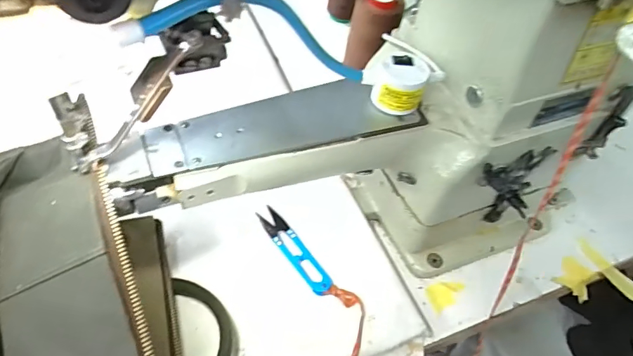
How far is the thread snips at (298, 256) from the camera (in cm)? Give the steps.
Edge pixels: (257, 213), (322, 295)
Actual size: about 9.4 cm
Apparent size = sqrt((322 - 257)^2 + (295 - 213)^2) = 105 px
Focal length: about 460 px
Depth = focal length * actual size / apparent size = 460 * 9.4 / 105 = 41.2 cm
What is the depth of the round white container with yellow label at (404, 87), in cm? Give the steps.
Edge pixels: (410, 54), (387, 113)
Actual size: about 4.6 cm
Apparent size = sqrt((410 - 387)^2 + (113 - 54)^2) = 63 px
Depth = focal length * actual size / apparent size = 460 * 4.6 / 63 = 33.6 cm
